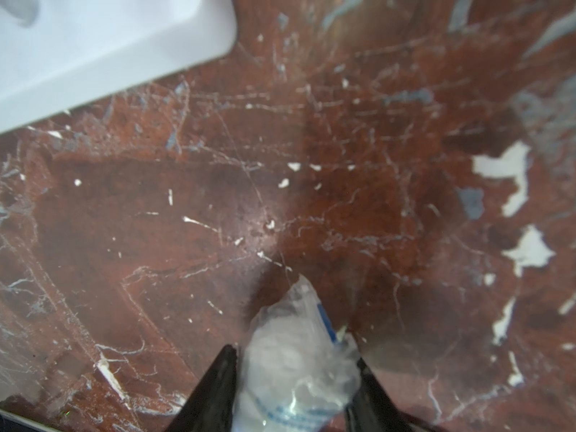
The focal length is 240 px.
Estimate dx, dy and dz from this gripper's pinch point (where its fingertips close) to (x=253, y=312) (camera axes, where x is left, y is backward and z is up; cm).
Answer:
(1.2, -0.6, 1.4)

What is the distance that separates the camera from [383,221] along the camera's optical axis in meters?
0.071

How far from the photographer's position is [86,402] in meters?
0.190

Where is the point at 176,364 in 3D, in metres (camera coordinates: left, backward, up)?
(0.061, -0.131, -0.076)

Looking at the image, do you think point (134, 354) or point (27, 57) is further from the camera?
point (134, 354)

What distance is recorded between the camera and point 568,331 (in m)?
0.070

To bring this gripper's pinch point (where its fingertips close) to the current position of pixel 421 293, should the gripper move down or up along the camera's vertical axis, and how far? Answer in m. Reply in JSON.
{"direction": "up", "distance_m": 0.028}

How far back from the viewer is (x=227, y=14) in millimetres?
57

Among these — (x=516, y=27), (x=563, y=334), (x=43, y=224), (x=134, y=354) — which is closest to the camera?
(x=516, y=27)

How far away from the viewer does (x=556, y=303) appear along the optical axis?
68 millimetres

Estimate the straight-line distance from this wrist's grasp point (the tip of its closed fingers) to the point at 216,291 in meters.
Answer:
0.036

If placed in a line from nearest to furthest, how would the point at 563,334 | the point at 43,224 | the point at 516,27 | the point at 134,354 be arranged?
the point at 516,27
the point at 563,334
the point at 43,224
the point at 134,354

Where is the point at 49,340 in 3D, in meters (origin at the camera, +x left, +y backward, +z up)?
(0.161, -0.161, -0.078)

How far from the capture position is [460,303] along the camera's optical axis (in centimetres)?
7.5

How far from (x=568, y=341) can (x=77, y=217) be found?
178 millimetres

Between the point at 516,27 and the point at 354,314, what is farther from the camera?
the point at 354,314

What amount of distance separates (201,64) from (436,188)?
0.070m

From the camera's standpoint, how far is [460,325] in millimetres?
78

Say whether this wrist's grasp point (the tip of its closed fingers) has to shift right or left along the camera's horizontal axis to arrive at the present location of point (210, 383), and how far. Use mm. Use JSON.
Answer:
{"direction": "left", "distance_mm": 21}

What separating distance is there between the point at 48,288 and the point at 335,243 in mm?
163

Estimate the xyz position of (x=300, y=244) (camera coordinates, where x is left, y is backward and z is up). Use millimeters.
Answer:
(-4, -81, -9)

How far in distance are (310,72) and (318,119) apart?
0.011 m

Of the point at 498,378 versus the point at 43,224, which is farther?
the point at 43,224

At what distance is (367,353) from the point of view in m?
0.092

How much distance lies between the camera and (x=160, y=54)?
0.060m

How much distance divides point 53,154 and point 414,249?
0.437ft

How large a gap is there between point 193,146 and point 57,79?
38 mm
